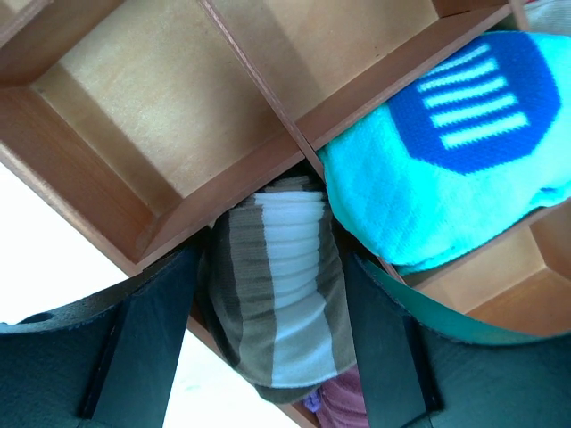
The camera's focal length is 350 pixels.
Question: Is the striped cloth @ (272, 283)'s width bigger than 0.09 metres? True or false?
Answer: false

